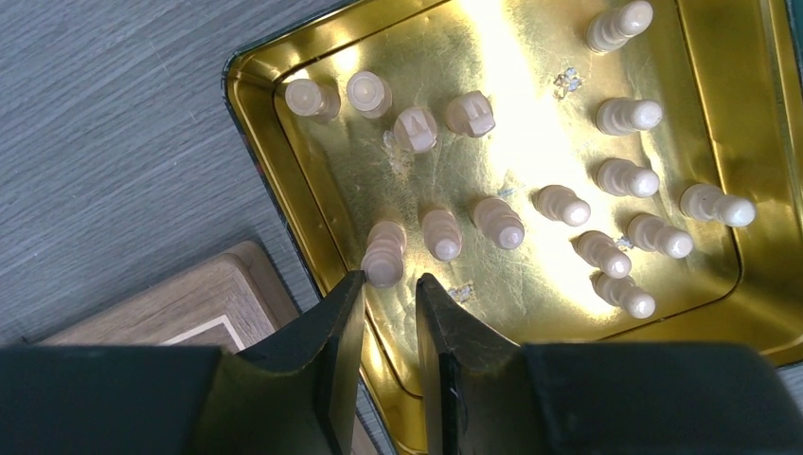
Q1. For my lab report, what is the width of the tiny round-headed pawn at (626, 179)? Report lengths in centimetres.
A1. approximately 1.3 centimetres

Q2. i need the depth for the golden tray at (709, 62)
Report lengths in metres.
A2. approximately 0.161 metres

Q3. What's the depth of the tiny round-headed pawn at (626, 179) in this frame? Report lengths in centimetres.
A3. approximately 15.9 centimetres

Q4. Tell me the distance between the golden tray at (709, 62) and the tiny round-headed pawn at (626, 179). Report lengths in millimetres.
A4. approximately 58 millimetres

